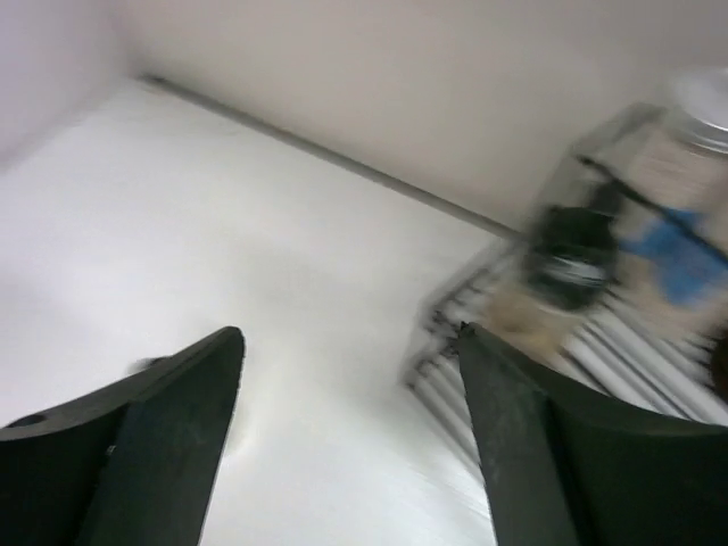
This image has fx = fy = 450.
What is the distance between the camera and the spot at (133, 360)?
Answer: The camera is 0.453 m from the spot at (133, 360).
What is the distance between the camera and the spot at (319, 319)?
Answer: The camera is 0.481 m from the spot at (319, 319).
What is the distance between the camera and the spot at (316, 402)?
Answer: The camera is 0.435 m from the spot at (316, 402).
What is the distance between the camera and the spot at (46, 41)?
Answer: The camera is 0.586 m from the spot at (46, 41).
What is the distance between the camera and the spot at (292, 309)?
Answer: The camera is 0.486 m from the spot at (292, 309).
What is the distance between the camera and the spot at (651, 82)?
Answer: The camera is 0.367 m from the spot at (651, 82).
